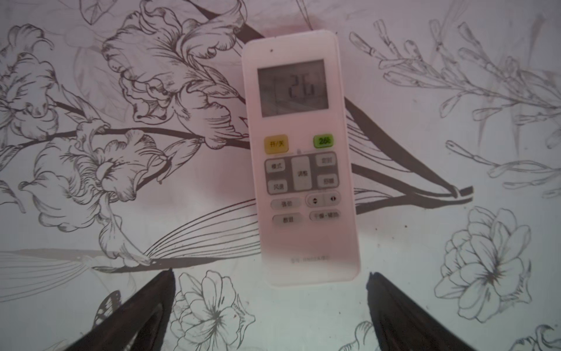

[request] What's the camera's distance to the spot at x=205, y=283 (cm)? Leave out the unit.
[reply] 12.9
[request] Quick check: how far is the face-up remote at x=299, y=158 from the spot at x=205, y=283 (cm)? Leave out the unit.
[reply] 9.7
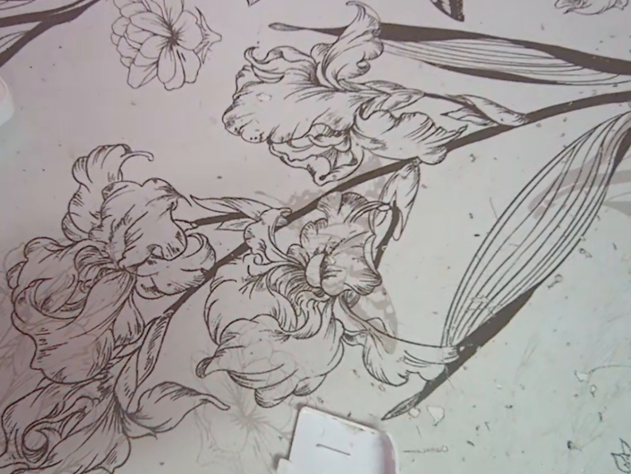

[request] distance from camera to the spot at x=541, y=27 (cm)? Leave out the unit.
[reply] 33.2
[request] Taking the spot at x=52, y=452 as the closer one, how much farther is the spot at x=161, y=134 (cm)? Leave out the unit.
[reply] 5.7
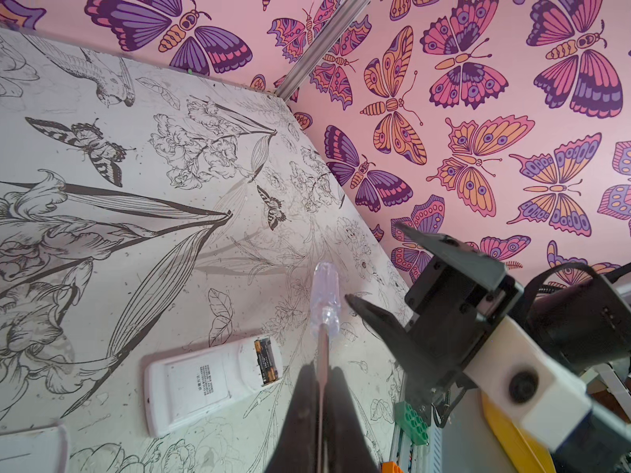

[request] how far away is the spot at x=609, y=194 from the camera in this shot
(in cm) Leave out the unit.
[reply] 60.5
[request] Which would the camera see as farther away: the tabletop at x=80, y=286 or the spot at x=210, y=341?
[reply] spot at x=210, y=341
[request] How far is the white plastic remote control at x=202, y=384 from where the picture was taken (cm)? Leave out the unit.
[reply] 25.8
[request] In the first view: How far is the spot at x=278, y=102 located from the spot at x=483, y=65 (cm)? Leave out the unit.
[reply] 12.8
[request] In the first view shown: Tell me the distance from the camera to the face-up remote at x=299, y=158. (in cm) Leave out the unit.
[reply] 11.0
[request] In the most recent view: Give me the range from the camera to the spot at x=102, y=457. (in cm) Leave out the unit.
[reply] 20.1
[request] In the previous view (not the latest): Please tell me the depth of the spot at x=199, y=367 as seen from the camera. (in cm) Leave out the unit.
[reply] 22.4
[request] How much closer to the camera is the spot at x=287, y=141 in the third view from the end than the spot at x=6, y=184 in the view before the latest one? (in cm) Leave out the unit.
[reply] 12.1
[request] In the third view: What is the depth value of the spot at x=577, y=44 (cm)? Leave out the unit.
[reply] 55.6
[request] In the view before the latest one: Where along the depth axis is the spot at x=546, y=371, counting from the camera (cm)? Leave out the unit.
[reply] 26.0
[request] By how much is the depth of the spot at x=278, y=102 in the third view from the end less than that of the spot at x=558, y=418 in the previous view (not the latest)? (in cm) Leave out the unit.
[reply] 14.2
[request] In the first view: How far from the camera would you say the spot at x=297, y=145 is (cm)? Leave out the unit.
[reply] 11.1
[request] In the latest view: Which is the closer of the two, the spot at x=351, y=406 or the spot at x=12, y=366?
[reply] spot at x=351, y=406
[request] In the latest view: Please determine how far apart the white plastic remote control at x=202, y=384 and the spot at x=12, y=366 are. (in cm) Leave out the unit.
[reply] 13.2
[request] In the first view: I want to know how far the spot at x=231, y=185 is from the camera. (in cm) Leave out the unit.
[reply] 12.8
